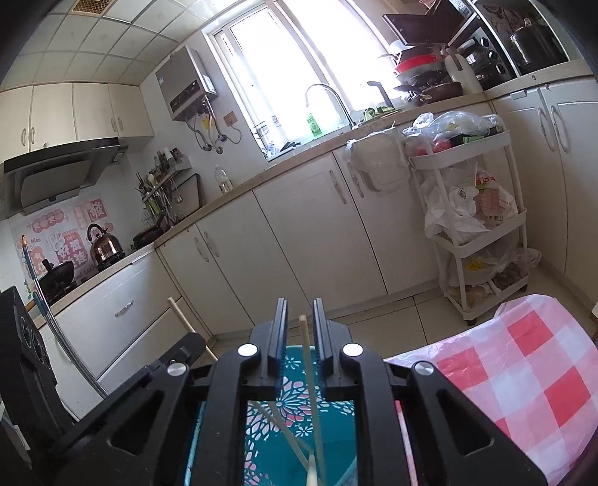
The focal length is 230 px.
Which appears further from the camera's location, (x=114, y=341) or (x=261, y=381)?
(x=114, y=341)

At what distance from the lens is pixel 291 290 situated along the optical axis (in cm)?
108.6

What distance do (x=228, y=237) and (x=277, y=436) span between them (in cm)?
97.5

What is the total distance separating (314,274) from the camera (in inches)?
40.36

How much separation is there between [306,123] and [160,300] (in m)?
1.39

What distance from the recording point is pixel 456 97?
588mm

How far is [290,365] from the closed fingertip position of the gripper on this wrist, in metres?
0.06

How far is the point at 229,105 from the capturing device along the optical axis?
1.30 m

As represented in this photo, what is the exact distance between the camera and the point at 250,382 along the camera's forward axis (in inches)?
2.84

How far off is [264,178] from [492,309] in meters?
1.06

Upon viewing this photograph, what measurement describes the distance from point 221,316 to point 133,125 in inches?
63.85

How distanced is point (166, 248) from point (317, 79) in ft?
4.65

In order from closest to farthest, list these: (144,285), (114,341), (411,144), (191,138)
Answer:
(411,144), (114,341), (144,285), (191,138)

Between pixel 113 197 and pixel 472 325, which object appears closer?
pixel 472 325

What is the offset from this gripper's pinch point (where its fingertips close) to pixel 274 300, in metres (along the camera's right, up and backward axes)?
(-0.133, -0.211, -1.004)

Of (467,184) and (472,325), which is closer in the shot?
(467,184)

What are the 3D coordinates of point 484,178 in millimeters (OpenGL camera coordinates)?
(670, 263, -604)

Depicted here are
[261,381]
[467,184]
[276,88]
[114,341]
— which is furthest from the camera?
[276,88]

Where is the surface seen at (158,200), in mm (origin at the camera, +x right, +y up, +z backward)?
(-1096, 386, -1500)

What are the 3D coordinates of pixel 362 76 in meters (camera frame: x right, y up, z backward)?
(0.399, 1.114, -1.125)

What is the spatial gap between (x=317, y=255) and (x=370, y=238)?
233 millimetres

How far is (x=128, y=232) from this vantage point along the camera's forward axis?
1458 mm

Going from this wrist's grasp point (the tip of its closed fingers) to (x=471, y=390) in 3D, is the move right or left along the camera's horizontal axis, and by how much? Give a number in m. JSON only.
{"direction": "right", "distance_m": 0.188}

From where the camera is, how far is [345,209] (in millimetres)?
881

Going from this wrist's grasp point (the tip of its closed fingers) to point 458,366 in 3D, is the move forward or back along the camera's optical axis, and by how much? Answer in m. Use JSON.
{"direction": "forward", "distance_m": 0.074}

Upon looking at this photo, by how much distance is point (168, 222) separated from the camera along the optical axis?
4.878 ft

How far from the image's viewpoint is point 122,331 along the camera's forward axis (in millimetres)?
813
